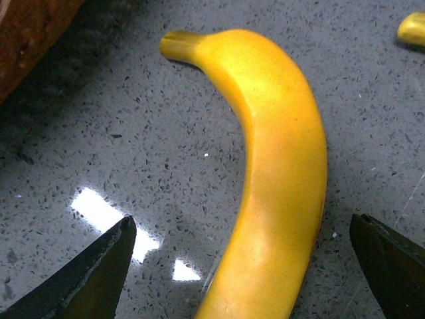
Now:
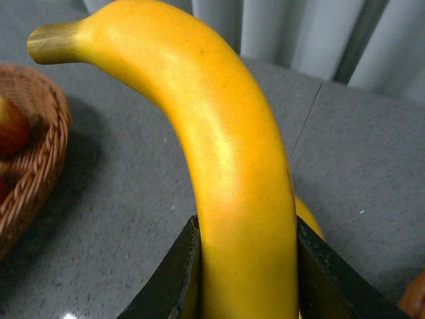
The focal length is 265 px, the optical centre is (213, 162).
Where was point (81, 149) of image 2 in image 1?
out of view
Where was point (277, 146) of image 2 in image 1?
moved
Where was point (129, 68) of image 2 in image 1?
moved
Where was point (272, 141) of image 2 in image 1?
moved
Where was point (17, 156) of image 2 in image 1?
out of view
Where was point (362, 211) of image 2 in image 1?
out of view
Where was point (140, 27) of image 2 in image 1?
moved
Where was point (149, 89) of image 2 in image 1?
moved
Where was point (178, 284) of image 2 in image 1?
on the gripper
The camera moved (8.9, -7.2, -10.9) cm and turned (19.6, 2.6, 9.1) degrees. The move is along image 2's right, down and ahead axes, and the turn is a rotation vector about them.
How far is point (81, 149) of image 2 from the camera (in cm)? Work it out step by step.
In image 1: out of view, so can't triangulate
Depth ~ 34.7 cm
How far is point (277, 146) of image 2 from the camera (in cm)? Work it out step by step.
In image 1: it moved, so can't triangulate
Depth ~ 8.4 cm
